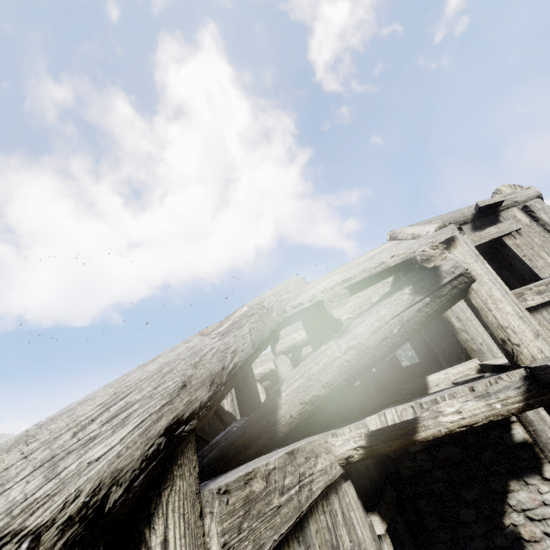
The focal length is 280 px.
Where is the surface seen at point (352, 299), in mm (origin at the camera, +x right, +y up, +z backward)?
(2351, -740, -8312)

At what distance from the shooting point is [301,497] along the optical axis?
2.12 metres

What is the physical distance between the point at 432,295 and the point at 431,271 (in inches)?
10.9

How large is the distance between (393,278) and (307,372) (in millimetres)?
5552

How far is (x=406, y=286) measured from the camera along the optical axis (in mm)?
3287

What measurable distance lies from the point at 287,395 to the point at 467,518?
339 centimetres

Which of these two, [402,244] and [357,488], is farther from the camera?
[402,244]

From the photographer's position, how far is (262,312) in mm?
3062

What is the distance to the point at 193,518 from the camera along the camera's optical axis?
52.2 inches

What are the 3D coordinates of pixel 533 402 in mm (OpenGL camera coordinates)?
(2348, -1160, -2500)

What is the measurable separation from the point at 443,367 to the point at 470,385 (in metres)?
8.48

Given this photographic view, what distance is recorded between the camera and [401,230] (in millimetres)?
5152

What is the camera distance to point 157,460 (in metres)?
1.24

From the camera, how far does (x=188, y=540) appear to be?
126 centimetres

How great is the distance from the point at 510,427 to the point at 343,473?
3.02m

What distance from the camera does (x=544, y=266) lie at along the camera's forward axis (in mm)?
4656

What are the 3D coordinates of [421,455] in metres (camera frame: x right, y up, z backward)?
(2.39, -2.94, -4.49)

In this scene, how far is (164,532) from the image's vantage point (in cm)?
121

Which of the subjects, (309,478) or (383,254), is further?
(383,254)

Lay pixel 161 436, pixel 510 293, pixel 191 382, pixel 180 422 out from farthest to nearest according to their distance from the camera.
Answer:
pixel 510 293 → pixel 191 382 → pixel 180 422 → pixel 161 436

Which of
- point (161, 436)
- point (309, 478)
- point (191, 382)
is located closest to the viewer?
point (161, 436)

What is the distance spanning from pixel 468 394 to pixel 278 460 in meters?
2.03

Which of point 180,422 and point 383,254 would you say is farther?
point 383,254
